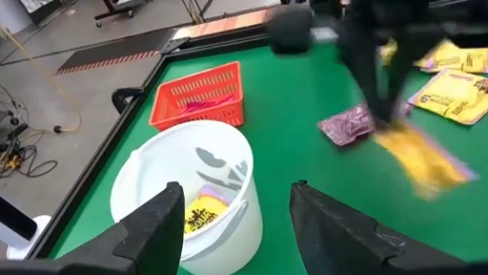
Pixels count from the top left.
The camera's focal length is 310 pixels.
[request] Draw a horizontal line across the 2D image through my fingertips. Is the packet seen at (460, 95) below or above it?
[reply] Above.
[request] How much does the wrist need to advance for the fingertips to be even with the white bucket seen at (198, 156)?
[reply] 9.7 inches.
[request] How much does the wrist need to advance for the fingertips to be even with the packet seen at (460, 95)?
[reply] 11.0 inches.
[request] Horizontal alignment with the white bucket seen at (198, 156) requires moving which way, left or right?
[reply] Left.
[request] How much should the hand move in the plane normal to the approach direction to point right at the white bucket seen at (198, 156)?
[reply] 1.0 inches to the left, then 3.5 inches down.
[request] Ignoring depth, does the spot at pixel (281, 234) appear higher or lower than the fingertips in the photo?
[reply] Lower.
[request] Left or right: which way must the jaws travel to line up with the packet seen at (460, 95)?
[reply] Right.
